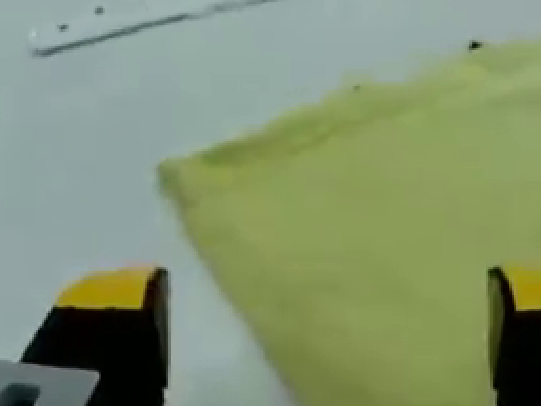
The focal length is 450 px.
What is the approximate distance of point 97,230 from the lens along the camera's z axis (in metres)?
0.203

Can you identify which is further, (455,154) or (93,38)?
(93,38)

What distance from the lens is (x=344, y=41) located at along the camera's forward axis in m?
0.309

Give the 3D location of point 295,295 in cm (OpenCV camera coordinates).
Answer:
(1.0, 3.9, 18.4)

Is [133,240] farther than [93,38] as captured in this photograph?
No

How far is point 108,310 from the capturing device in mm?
96

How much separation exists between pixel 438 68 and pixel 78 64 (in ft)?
0.837

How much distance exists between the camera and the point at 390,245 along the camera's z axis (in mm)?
199

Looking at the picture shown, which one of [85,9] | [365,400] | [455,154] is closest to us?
[365,400]

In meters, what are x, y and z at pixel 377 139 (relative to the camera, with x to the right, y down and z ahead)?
(0.059, -0.034, 0.241)

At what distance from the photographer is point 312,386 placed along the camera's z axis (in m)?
0.161

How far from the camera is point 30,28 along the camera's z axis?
1.021 ft

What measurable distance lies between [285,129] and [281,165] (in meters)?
0.026

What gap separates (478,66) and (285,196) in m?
0.184

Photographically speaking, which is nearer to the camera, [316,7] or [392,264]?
[392,264]

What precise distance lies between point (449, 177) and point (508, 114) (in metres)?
0.078

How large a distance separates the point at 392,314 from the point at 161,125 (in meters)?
0.160

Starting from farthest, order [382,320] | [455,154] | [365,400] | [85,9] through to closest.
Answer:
[85,9], [455,154], [382,320], [365,400]

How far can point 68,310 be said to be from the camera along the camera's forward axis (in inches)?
3.70

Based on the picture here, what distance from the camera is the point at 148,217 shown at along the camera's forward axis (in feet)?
0.688

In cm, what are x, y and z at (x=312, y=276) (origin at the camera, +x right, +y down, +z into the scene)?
(1.7, 3.2, 18.9)

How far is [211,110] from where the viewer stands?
25.8cm

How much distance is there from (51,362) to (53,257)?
0.128 meters
